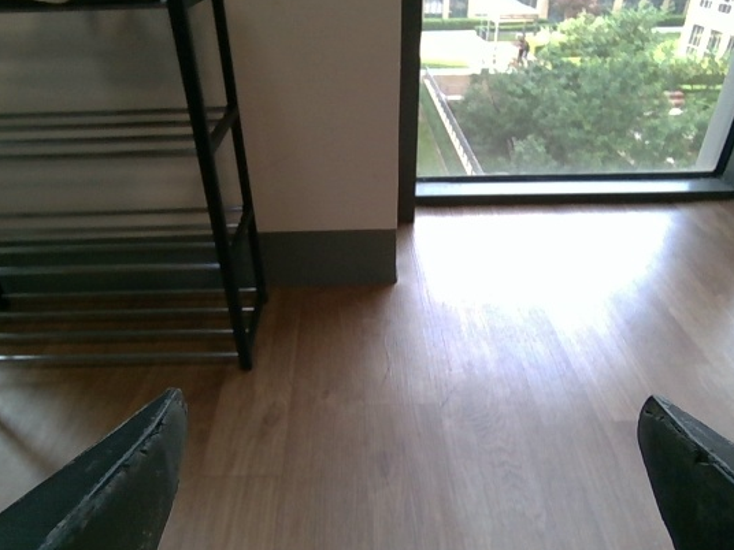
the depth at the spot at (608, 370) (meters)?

It's roughly 0.859 meters from the lens.

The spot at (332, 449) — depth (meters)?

Close to 0.727 meters.

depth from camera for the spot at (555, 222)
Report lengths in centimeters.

127.5 centimeters from the camera.

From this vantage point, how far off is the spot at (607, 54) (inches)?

Close to 46.7 inches.

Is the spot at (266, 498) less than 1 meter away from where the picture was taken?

Yes

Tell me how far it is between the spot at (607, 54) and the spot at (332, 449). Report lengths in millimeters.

That's roughly 1023 millimeters.

